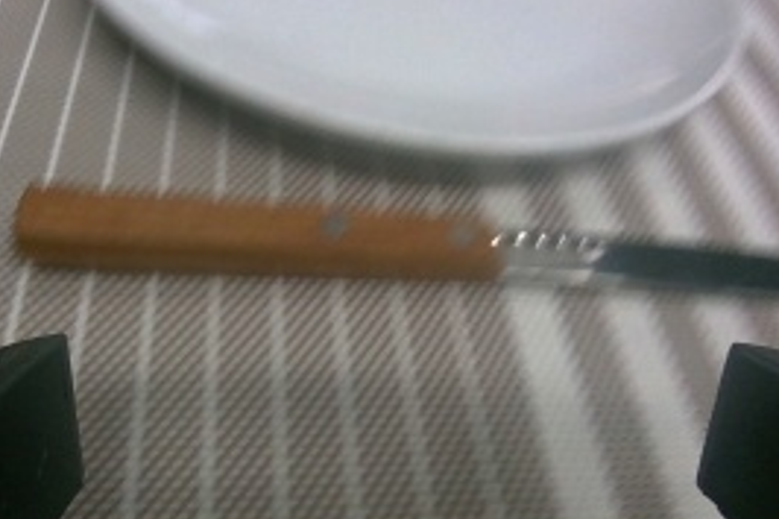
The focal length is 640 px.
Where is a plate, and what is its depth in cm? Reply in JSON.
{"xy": [478, 71], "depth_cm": 18.2}
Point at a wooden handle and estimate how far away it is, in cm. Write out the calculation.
Location: (103, 230)
Opposite edges: (15, 224), (495, 256)
Size in the image = √((495 − 15)² + (256 − 224)²) = 481 px
Real size ≈ 9.6 cm
Distance from the camera = focal length × real size ÷ size in the image = 640 × 9.6 ÷ 481 = 12.8 cm
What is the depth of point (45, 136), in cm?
15.0
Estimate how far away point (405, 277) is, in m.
0.136
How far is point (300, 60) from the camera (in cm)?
17.5
